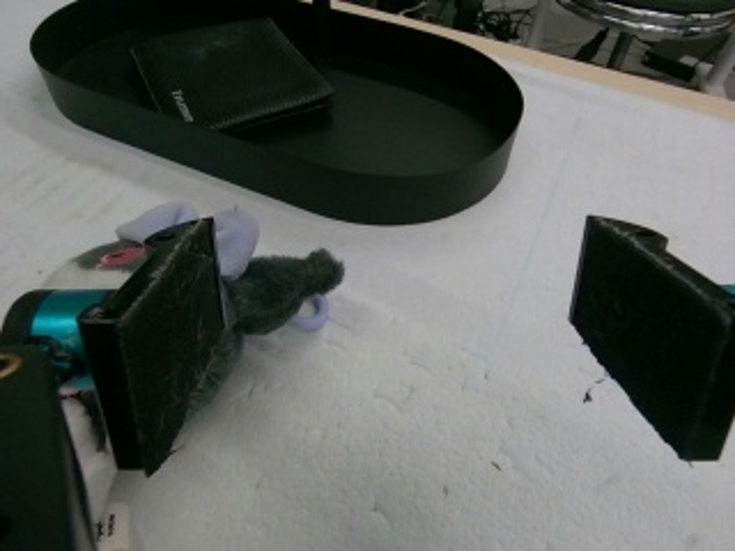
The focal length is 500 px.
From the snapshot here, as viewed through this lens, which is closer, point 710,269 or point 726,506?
point 726,506

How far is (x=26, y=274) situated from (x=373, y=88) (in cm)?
22.1

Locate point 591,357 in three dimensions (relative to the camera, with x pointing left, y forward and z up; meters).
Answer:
(-0.087, 0.196, -0.032)

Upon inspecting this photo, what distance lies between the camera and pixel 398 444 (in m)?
0.169

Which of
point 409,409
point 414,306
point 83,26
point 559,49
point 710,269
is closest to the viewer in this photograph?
point 409,409

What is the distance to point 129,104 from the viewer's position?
0.802 ft

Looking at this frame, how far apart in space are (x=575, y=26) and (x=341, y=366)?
1974 mm

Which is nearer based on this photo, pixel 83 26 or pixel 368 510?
pixel 368 510

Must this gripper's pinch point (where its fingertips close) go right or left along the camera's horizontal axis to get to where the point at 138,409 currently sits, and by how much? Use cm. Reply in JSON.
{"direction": "left", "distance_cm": 4.0}

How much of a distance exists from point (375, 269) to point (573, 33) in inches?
75.25

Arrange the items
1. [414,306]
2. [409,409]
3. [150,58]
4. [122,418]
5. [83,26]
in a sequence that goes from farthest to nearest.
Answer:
1. [83,26]
2. [150,58]
3. [414,306]
4. [409,409]
5. [122,418]

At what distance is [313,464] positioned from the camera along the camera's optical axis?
0.532ft

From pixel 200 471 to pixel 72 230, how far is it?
0.441 feet

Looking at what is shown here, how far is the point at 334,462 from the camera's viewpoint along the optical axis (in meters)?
0.163

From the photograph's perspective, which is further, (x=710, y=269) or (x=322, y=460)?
(x=710, y=269)

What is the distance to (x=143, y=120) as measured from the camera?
0.248m

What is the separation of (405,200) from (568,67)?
24.8 centimetres

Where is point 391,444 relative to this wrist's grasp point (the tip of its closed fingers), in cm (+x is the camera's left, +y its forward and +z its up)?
(-0.2, 5.6, -4.9)

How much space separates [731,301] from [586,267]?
0.110 feet

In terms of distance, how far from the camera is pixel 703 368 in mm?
78

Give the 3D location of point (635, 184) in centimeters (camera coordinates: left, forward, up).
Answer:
(-14.4, 27.1, 4.9)

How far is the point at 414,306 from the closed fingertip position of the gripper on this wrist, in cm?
9.6

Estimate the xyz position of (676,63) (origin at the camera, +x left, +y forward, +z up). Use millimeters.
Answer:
(-1019, 1657, 701)

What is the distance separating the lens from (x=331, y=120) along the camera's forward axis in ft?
0.964

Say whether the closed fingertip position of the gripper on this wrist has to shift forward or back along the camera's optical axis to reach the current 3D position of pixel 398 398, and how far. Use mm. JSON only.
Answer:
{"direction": "forward", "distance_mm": 67}

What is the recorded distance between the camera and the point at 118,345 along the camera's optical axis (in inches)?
2.71

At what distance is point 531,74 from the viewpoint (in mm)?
348
